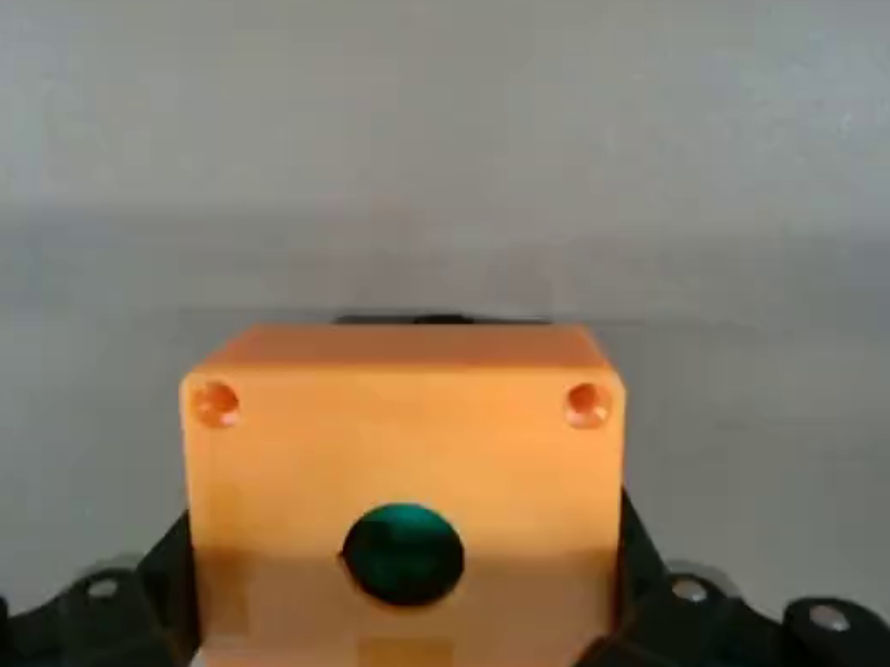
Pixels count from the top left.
Determine how far the end effector tips are from the orange box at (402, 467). [mm] Answer: 45 mm
Give the lateral move that would center the gripper on the green button. [mm] Answer: Left 1 mm
If I'm looking through this camera, how far away is the green button (mm)? Answer: 121 mm
